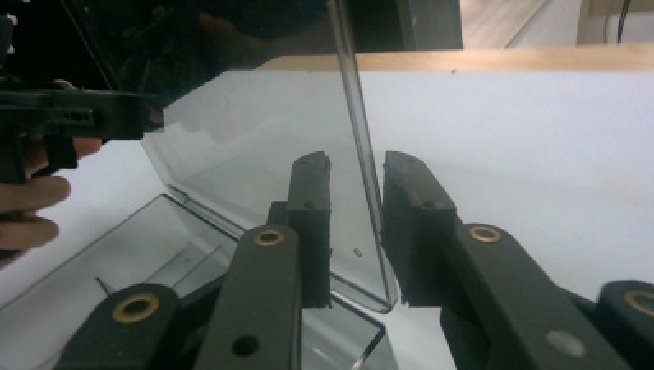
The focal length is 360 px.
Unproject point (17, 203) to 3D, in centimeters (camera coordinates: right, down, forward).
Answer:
(-18.5, 1.1, 21.2)

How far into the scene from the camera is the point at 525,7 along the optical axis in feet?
7.329

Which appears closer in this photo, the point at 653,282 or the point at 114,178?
the point at 653,282

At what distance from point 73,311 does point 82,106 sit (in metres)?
0.140

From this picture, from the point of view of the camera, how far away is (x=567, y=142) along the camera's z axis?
226mm

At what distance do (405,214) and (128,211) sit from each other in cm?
31.2

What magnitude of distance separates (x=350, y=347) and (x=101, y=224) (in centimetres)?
26.6

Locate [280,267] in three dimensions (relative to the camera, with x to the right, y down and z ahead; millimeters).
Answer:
(-8, 15, 63)

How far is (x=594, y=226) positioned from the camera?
0.571 ft

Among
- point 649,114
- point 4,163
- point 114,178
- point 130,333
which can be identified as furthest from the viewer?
point 114,178

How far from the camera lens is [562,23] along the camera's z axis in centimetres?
192.5

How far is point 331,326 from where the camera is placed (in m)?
0.172

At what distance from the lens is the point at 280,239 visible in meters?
0.072

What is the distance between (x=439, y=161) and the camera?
0.248 metres

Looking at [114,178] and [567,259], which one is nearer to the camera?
[567,259]

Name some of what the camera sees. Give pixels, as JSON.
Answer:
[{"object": "thin lid", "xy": [262, 143]}]

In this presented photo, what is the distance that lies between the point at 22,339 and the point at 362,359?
0.225 metres

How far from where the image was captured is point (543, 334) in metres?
0.048
